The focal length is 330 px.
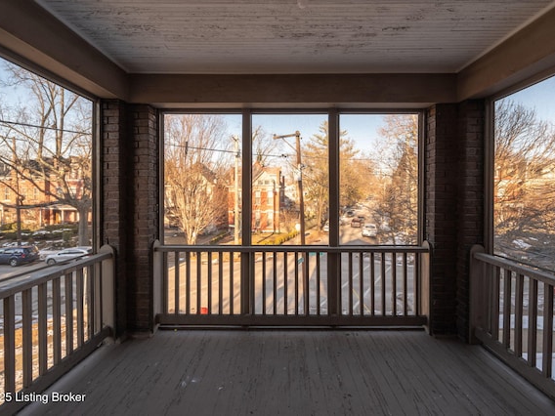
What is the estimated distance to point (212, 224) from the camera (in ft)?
10.9

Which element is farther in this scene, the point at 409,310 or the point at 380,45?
the point at 409,310

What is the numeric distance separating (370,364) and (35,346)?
7.98ft

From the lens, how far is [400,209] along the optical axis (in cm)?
325

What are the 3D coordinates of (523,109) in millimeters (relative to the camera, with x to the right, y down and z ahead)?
(1928, -769, 2491)

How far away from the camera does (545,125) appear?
7.55ft

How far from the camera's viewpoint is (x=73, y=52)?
235 centimetres

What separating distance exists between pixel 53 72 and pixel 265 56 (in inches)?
61.8

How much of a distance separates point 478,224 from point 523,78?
1.23 m

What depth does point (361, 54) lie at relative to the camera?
2635 mm

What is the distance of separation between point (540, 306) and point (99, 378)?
3.25 m

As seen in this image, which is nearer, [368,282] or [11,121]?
[11,121]

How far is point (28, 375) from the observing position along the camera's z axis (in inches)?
84.0

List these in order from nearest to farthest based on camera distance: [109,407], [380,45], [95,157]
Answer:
[109,407] < [380,45] < [95,157]

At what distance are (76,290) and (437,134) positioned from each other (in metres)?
3.40

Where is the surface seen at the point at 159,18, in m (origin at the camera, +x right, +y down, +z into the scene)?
(-0.76, -1.23, 2.14)

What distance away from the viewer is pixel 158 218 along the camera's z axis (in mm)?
3355

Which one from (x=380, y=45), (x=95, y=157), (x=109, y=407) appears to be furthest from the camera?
(x=95, y=157)

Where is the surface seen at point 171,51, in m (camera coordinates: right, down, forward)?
(-0.84, -1.25, 2.62)

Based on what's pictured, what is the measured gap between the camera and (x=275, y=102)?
3.04 m

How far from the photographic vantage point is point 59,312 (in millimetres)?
2420

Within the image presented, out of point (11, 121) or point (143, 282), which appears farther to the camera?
point (143, 282)

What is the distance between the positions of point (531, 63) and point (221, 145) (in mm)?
2585
